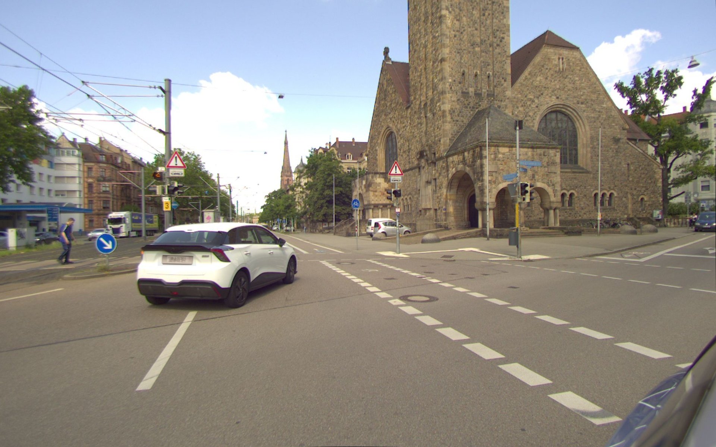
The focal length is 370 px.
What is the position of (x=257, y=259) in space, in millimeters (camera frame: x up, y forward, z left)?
(-762, 7384, 1901)

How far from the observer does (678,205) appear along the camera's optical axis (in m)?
67.2

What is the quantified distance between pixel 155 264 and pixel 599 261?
47.7 feet

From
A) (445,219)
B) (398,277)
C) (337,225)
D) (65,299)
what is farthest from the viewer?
(337,225)

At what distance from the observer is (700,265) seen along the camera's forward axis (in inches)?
463

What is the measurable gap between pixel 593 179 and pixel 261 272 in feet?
135

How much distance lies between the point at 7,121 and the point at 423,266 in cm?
4694

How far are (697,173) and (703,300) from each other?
66.1 metres

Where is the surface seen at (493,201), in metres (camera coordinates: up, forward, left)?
(1.22, 27.00, -10.21)

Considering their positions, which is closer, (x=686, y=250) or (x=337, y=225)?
(x=686, y=250)

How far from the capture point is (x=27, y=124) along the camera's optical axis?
42.4 metres

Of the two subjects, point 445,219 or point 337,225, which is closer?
point 445,219

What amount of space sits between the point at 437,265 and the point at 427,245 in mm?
8980

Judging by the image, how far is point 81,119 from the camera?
1501 cm

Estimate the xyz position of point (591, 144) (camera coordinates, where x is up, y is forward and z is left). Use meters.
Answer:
(7.48, 38.42, -24.73)

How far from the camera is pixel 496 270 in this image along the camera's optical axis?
1150 centimetres

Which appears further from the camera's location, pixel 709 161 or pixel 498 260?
pixel 709 161

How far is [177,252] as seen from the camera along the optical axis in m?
6.17

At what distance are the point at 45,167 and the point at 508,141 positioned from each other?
8760cm

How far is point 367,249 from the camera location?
68.7ft

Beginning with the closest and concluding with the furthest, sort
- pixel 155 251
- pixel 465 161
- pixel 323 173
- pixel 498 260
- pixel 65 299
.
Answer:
pixel 155 251 → pixel 65 299 → pixel 498 260 → pixel 465 161 → pixel 323 173

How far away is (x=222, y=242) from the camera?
6477 millimetres

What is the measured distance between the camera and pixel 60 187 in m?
77.9
